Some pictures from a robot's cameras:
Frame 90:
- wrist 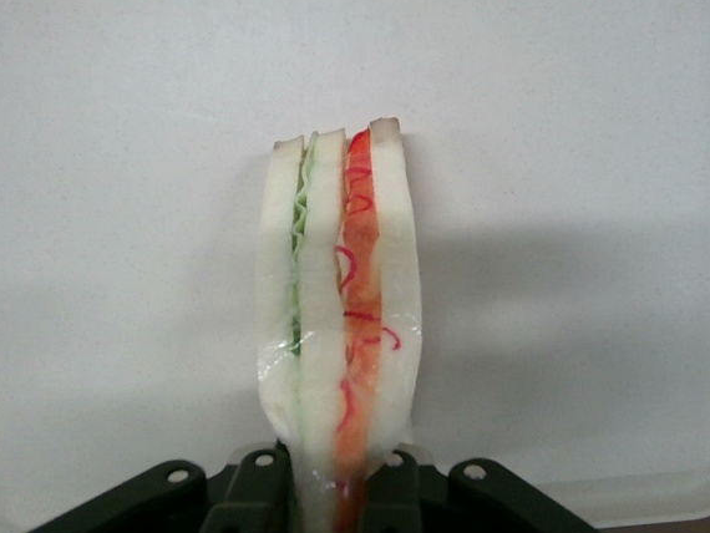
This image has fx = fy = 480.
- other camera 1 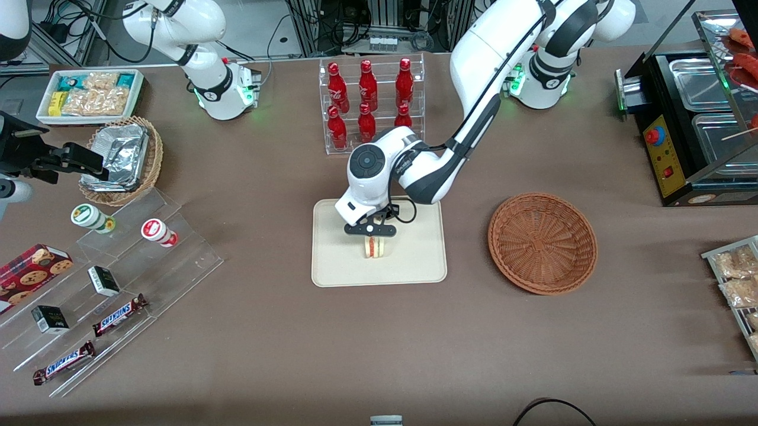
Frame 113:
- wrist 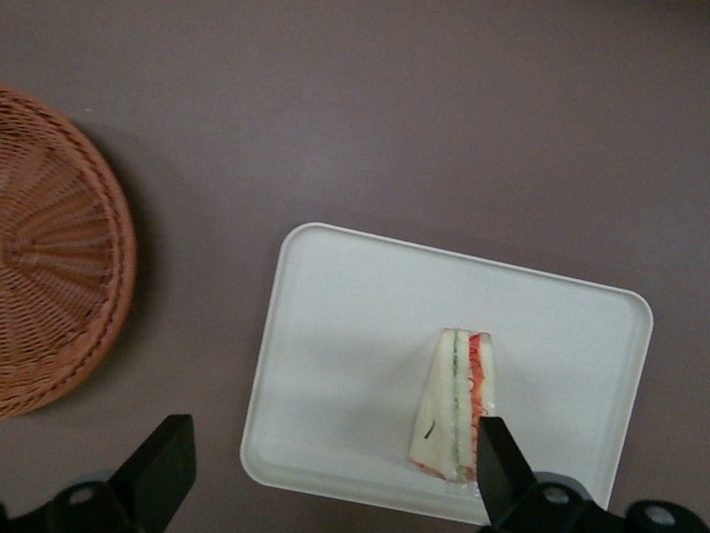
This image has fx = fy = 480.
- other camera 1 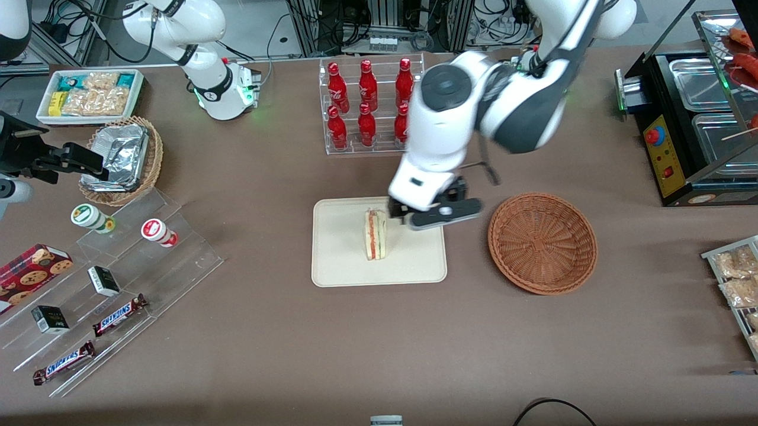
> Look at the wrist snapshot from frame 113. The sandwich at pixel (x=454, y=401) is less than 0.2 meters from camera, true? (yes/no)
no
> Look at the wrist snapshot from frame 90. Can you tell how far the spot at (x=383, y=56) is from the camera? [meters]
around 0.191 meters
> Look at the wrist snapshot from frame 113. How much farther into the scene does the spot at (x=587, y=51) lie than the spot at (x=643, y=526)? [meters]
around 0.373 meters
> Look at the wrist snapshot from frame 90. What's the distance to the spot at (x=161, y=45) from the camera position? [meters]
around 0.194 meters
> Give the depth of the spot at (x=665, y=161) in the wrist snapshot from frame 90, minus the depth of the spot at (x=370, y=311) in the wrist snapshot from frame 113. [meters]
-0.282 meters
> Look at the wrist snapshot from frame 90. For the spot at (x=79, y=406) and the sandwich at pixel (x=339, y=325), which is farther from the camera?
the spot at (x=79, y=406)
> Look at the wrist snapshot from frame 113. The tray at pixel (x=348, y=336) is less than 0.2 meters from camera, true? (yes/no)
no
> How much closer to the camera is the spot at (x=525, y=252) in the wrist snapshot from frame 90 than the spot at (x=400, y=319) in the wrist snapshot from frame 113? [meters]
0.273 meters
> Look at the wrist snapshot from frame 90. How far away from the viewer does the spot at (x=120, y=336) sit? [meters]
around 0.219 meters
